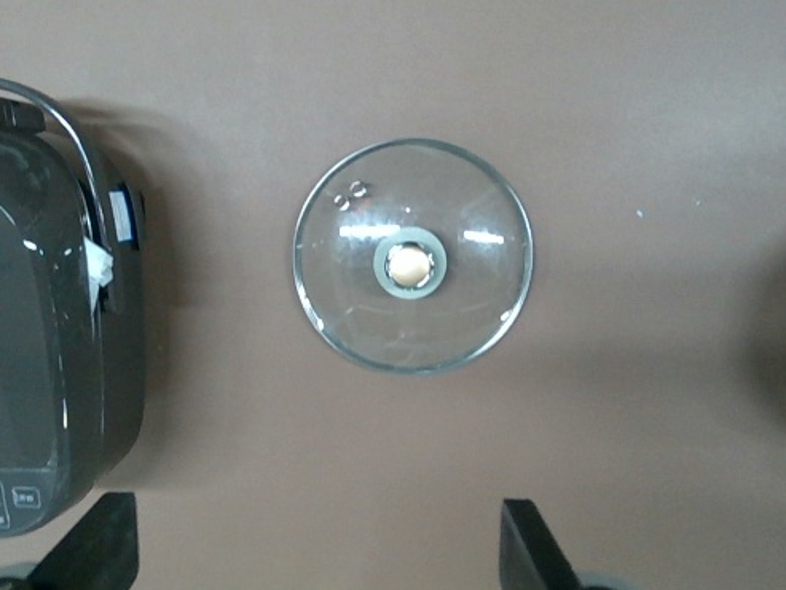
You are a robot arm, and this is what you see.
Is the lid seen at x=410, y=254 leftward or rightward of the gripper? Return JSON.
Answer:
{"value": "right"}
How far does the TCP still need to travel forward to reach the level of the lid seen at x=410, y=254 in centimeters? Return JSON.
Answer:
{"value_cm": 41.5}
